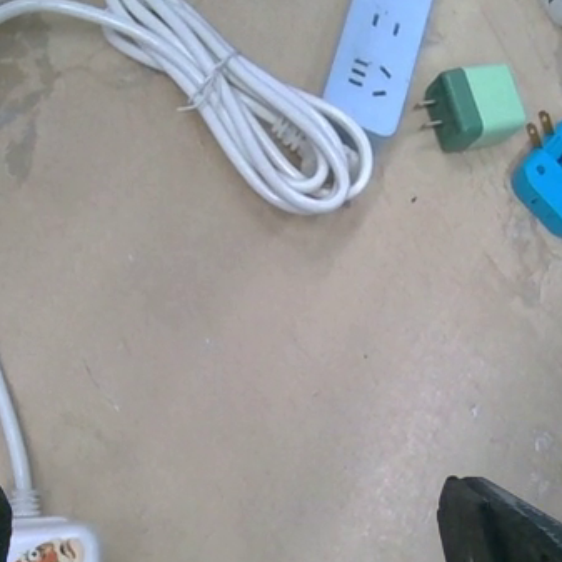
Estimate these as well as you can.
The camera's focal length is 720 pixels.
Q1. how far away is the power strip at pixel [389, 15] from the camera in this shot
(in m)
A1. The depth is 0.396 m.

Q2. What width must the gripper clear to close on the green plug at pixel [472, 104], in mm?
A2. Best guess: 50 mm.

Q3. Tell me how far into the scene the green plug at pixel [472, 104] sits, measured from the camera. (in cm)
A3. Roughly 40.1 cm.

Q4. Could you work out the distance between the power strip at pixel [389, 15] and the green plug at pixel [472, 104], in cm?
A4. roughly 6.7 cm

